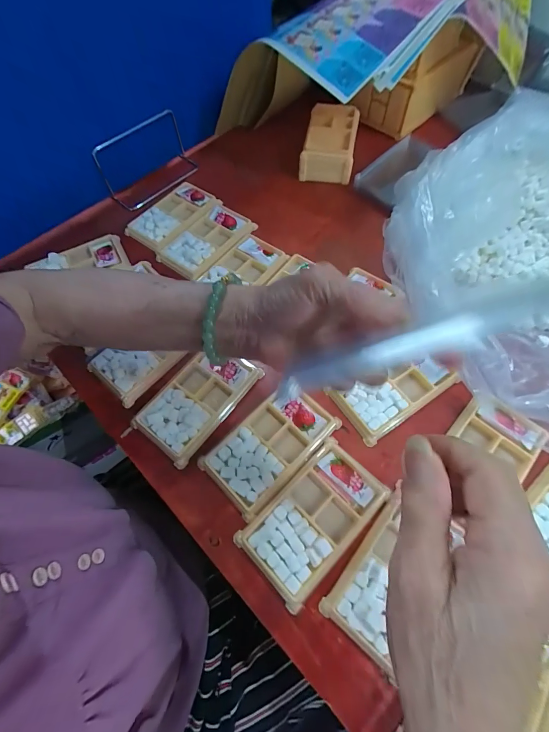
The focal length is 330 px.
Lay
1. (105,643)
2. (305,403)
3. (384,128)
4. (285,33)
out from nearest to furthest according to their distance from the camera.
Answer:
(105,643)
(305,403)
(285,33)
(384,128)

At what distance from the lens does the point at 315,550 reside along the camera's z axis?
0.959ft

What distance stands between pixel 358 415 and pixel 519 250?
0.315m

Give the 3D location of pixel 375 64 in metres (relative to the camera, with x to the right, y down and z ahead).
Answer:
(0.131, -0.389, 0.420)

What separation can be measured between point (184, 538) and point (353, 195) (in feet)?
1.836

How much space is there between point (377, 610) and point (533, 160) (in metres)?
0.560

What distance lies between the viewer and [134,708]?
21.8 centimetres

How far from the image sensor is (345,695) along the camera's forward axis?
0.857 ft

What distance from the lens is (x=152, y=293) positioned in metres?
0.256

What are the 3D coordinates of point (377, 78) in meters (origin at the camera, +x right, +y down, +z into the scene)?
(0.134, -0.374, 0.423)

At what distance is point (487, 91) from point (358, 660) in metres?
0.917

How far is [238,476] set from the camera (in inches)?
12.87

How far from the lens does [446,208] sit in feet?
1.190

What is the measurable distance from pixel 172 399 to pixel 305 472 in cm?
16.3

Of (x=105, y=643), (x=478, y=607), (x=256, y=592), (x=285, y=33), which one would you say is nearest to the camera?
(x=478, y=607)

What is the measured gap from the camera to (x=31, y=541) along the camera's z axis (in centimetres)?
24.0

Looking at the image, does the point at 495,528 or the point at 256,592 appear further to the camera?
the point at 256,592

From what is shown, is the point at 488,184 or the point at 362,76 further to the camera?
the point at 362,76

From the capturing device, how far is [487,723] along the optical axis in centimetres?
11.7

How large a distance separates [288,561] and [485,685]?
0.649 feet

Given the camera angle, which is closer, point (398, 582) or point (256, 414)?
point (398, 582)

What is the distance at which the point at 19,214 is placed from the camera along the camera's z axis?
1.580ft

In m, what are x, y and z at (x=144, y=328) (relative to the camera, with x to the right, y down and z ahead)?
(-0.106, -0.030, 0.264)
